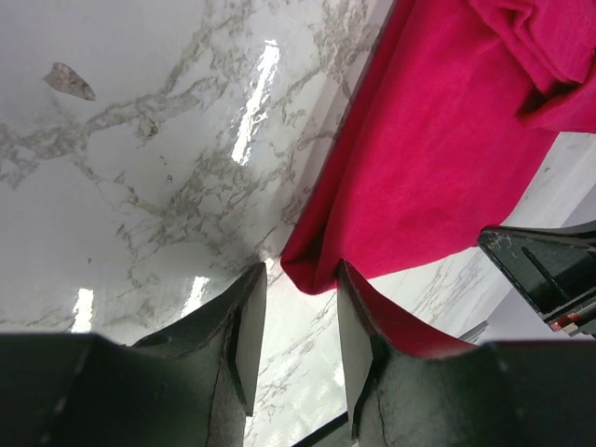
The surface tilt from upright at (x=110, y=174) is 90 deg.
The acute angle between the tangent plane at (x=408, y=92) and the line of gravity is 88 deg.
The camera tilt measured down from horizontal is 36 deg.
